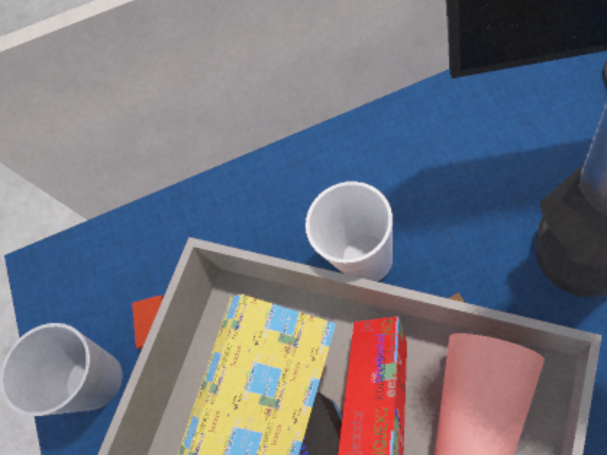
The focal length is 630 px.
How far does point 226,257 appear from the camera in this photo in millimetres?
644

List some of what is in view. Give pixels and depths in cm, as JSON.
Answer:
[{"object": "cup", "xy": [484, 405], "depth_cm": 51.1}, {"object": "box", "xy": [373, 433], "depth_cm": 51.2}]

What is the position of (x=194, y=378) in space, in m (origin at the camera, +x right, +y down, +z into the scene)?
(-0.105, 0.153, 0.671)

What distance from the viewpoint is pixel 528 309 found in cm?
61.2

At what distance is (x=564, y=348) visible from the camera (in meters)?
0.57

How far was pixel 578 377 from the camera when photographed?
0.55 meters

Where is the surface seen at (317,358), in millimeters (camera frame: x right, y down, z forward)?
(15, 114, 553)

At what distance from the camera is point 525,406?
0.52 m

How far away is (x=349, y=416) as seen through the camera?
0.53m

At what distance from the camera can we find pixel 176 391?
26.42 inches

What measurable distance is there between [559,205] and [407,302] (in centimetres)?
17.1

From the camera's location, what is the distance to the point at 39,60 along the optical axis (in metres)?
0.77
